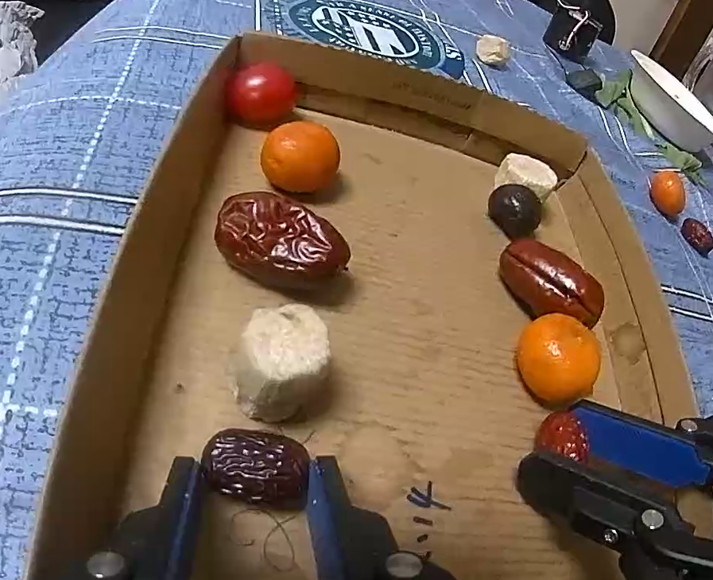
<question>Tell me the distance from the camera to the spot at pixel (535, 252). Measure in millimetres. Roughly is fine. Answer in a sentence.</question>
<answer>The camera depth at the spot at pixel (535, 252) is 188 mm.</answer>
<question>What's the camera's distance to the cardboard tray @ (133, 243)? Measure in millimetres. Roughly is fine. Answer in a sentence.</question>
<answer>The cardboard tray @ (133, 243) lies at roughly 119 mm from the camera.</answer>
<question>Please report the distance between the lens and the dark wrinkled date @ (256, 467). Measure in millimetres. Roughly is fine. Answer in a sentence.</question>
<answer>The camera is separated from the dark wrinkled date @ (256, 467) by 111 mm.</answer>
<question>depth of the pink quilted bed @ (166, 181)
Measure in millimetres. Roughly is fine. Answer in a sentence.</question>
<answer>I'd need a view that shows the pink quilted bed, and this one doesn't.</answer>
